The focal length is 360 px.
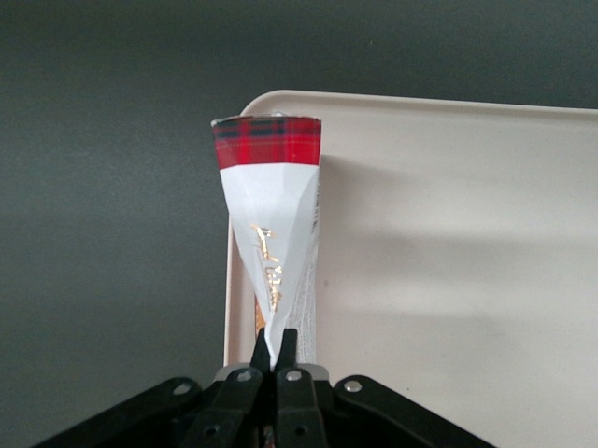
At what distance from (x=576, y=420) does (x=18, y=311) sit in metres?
0.418

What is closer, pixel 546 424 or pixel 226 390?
pixel 226 390

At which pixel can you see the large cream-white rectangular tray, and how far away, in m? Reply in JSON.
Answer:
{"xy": [449, 261], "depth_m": 0.257}

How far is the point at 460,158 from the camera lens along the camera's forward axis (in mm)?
251

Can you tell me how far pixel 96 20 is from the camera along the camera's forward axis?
246 millimetres

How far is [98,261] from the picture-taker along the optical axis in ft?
0.857

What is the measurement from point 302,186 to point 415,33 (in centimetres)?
17.3

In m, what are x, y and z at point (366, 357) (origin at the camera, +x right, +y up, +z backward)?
(0.047, -0.094, -0.264)

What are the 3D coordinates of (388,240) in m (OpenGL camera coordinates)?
(0.061, -0.008, -0.256)

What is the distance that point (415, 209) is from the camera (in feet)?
0.834

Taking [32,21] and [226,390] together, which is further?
[32,21]

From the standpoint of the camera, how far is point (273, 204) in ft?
0.457

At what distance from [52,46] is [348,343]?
0.963 feet

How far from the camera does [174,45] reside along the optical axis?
0.247 meters

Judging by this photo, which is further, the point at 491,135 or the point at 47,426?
the point at 47,426

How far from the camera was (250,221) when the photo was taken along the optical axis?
0.457 feet

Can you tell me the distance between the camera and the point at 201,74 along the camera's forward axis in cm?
24.9

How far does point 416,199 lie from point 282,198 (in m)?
0.144
